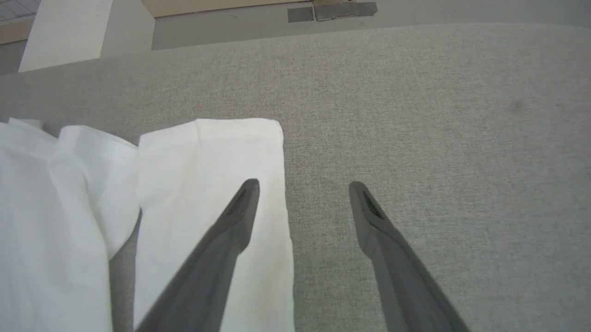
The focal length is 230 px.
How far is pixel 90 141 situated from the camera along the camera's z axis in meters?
0.150

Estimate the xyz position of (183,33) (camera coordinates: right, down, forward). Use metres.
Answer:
(-0.319, -0.377, 0.638)

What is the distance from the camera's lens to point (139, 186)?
0.507ft

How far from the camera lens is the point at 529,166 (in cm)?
15.4

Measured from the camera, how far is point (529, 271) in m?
0.137

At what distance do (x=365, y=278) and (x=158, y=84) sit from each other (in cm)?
21.3

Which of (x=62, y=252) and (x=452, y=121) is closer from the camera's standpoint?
(x=62, y=252)

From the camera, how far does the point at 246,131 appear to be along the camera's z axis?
0.547 feet

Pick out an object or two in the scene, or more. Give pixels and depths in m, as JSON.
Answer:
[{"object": "white box", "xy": [64, 32], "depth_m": 0.491}]

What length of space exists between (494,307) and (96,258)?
0.798 ft

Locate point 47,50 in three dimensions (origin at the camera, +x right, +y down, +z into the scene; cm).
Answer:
(-56.6, -26.1, 48.2)

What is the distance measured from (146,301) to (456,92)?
25.9 centimetres

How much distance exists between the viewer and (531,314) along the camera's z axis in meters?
0.131

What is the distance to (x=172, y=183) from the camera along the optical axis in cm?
15.7

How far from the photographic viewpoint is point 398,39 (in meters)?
0.190

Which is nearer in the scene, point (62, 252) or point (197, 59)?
point (62, 252)

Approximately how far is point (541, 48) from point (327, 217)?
0.790 ft

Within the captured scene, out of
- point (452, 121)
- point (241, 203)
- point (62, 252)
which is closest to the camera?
point (241, 203)
